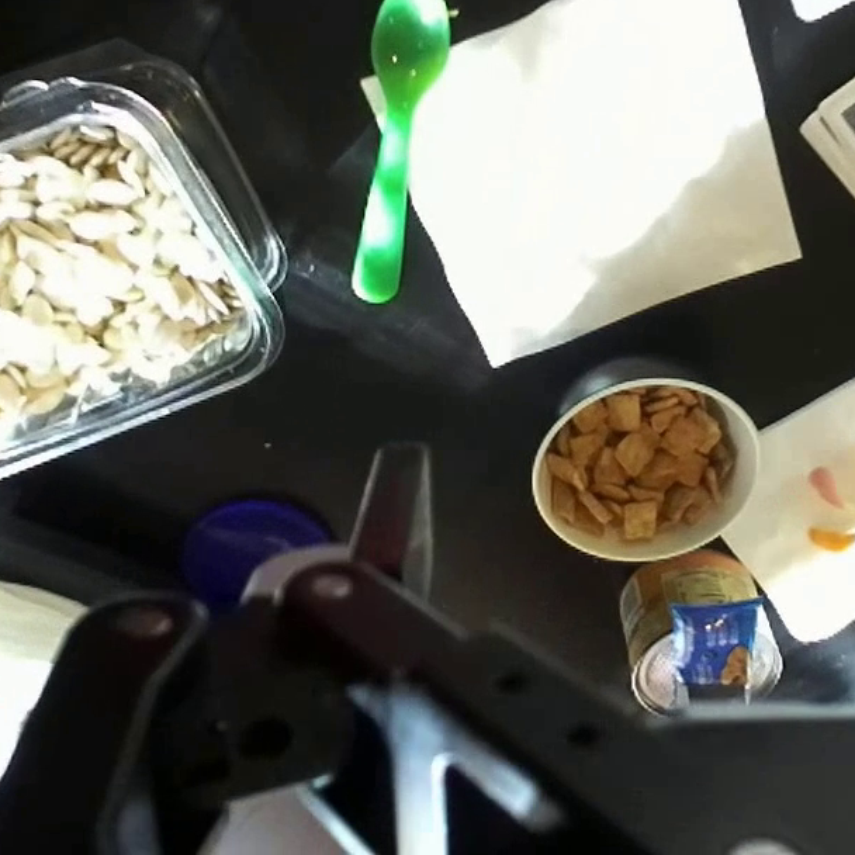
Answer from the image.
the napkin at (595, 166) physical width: 17cm
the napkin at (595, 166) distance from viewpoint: 48cm
